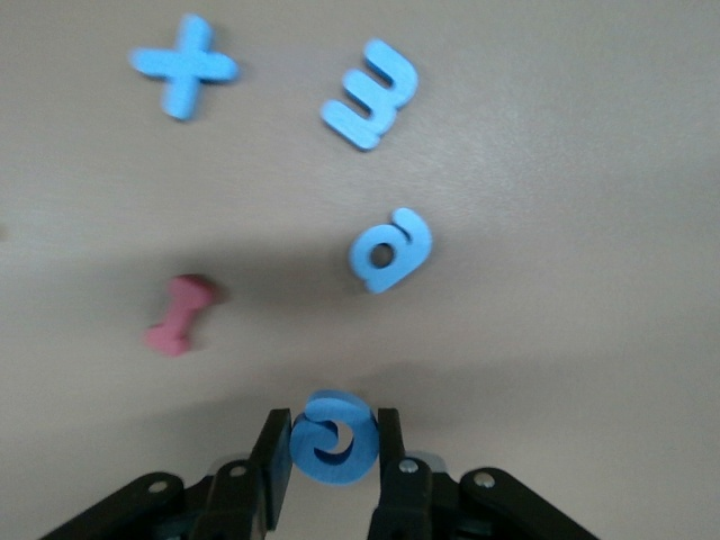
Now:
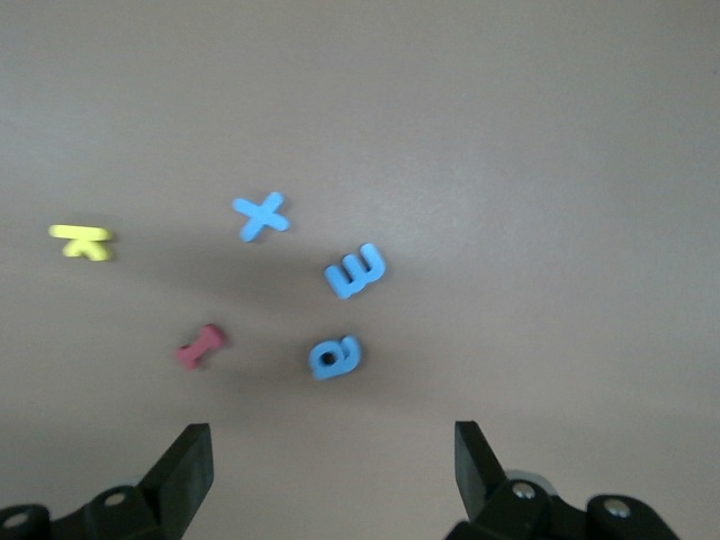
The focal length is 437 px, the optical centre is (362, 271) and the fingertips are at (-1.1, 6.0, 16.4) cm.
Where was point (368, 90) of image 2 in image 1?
out of view
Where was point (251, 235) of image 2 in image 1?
[185, 107]
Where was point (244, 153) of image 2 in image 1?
out of view
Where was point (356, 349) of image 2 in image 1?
[421, 225]
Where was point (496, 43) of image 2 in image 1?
out of view
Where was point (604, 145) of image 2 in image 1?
out of view
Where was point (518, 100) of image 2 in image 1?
out of view
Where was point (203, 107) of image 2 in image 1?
out of view
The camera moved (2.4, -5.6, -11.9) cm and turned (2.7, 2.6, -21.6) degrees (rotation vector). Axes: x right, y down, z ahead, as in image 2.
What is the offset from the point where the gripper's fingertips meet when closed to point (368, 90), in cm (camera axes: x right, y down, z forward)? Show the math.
Match in image 1: out of view, so can't triangulate
Depth by eye: about 28.6 cm
Right of the camera = (x - centre x) * depth / focal length = (368 - 362) * 28.6 / 437 = 0.4 cm
Down from the camera = (y - centre y) * depth / focal length = (90 - 271) * 28.6 / 437 = -11.8 cm
Offset = (right, down, depth) - fingertips = (0.4, -11.8, 28.6) - (-1.1, 6.0, 16.4) = (1.5, -17.8, 12.2) cm
Would the fingertips close on that exact spot? no
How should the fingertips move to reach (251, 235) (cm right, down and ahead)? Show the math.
Match in image 1: (185, 107)
Lens distortion: small
Corrected for the turn = (185, 107) rotated by (-2.7, -2.6, 21.6) degrees = (235, 71)
Disparity in y = 71 - 235 = -164 px
Pixels from centre = 71 - 271 = -200 px
Depth = (focal length * move down - pixels from centre * move ahead) / disparity = (437 * (-5.6) - (-200) * (-11.9)) / (-164) = (-2447.2 - 2380) / (-164) = -4827.2 / (-164) = 29.4 cm
Right of the camera = (x - centre x) * depth / focal length = (251 - 362) * 29.4 / 437 = -7.5 cm
Down from the camera = (y - centre y) * depth / focal length = (235 - 271) * 29.4 / 437 = -2.4 cm
Offset = (right, down, depth) - fingertips = (-7.5, -2.4, 29.4) - (-1.1, 6.0, 16.4) = (-6.4, -8.4, 13.0) cm
Would the fingertips close on that exact spot? no
